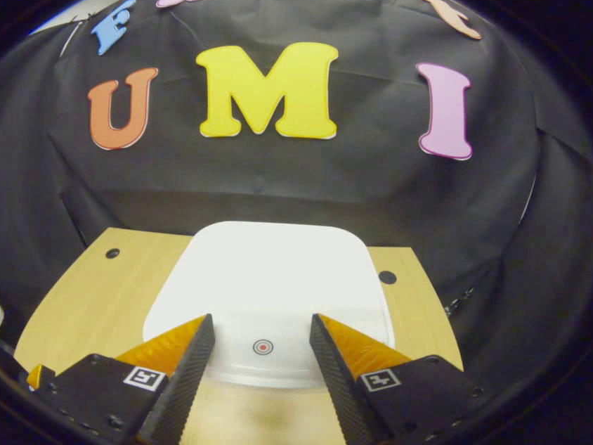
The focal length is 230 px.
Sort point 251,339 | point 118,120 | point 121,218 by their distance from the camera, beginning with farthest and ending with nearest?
point 121,218 → point 118,120 → point 251,339

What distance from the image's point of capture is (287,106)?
1.524 feet

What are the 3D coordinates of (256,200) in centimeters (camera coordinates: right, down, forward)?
(-11.0, -6.8, 60.6)

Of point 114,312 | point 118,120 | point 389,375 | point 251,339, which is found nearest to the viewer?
point 389,375

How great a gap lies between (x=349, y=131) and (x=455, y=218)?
46.6cm

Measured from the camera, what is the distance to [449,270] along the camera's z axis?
727mm

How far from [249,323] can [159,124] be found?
2.013 ft

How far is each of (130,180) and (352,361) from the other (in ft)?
2.51

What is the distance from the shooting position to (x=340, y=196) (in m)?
0.58

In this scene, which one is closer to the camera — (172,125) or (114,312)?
(114,312)

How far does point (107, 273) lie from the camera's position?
1.566 ft

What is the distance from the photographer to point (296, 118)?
481mm

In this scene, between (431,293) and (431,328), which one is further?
(431,293)

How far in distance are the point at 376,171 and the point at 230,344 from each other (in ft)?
1.74

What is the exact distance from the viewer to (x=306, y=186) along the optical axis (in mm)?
577

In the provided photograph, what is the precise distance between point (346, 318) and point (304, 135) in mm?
469

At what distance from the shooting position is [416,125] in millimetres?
443

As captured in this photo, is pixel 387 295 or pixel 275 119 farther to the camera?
pixel 387 295

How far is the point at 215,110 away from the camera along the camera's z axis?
471mm

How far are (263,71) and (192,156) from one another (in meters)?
0.32

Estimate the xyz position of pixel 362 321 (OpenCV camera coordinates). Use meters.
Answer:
(0.058, 0.093, 0.166)

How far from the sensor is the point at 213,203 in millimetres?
616

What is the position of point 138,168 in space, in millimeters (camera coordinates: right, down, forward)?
(-477, -194, 542)
